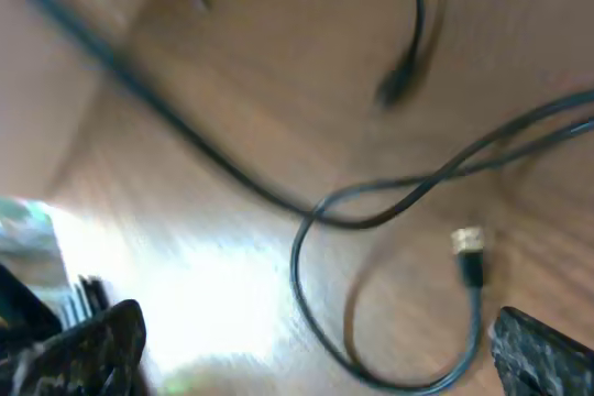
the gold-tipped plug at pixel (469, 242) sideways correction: Right: 8.7 centimetres
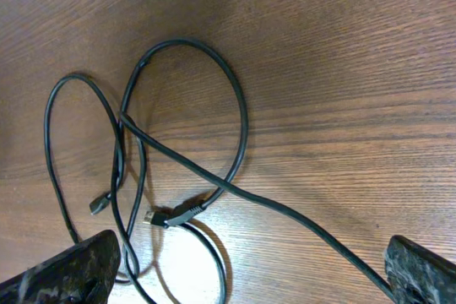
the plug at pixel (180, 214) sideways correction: Left: 7.2 centimetres
